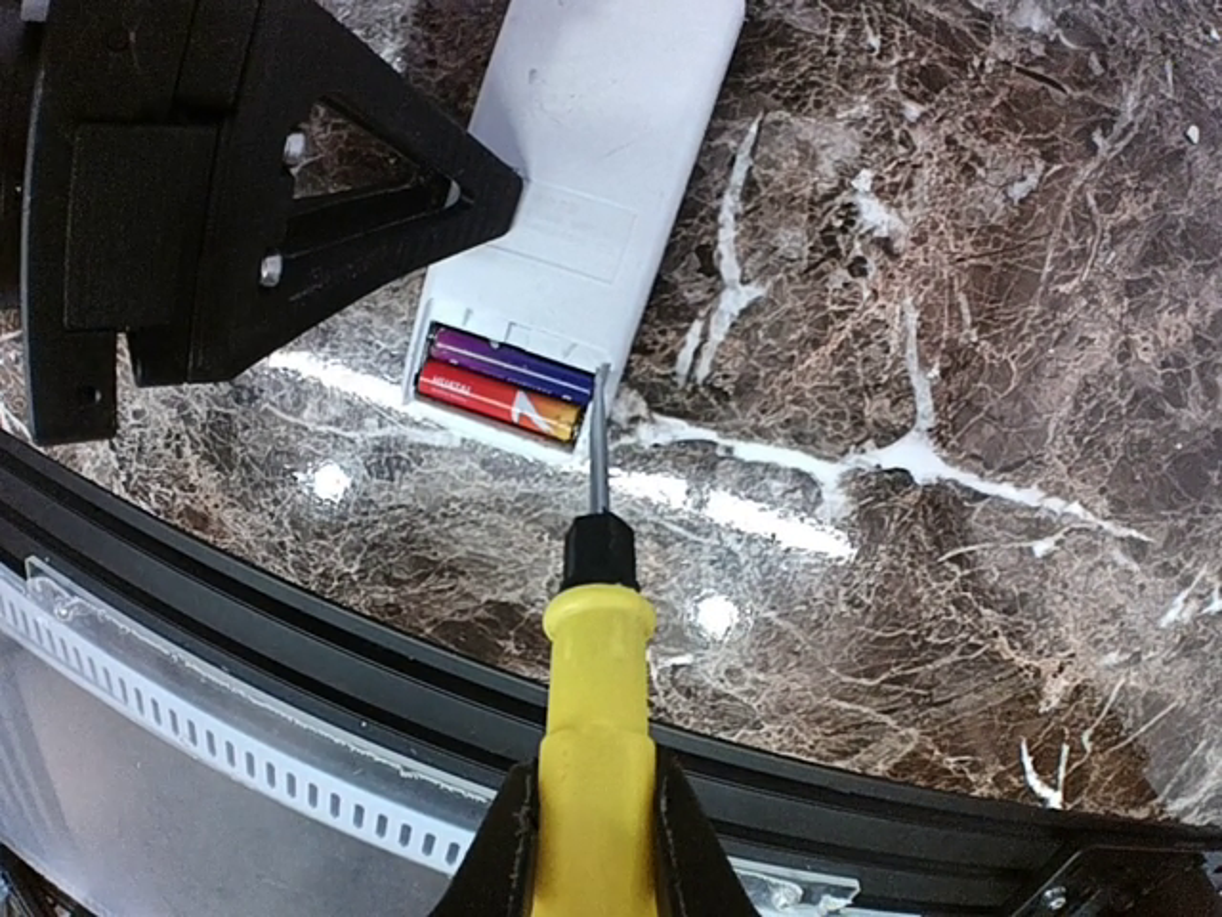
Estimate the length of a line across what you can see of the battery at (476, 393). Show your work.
Physical size ≈ 4.3 cm
Edge pixels: (421, 375), (577, 427)
Size in pixels = √((577 − 421)² + (427 − 375)²) = 164 px
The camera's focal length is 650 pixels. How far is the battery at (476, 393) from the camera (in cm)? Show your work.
Depth = focal length × physical size / size in pixels = 650 × 4.3 / 164 = 17.0 cm
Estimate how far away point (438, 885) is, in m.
0.25
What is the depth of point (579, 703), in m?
0.09
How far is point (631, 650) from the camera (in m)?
0.10
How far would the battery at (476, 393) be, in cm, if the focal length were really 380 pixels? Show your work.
Depth = focal length × physical size / size in pixels = 380 × 4.3 / 164 = 10.0 cm
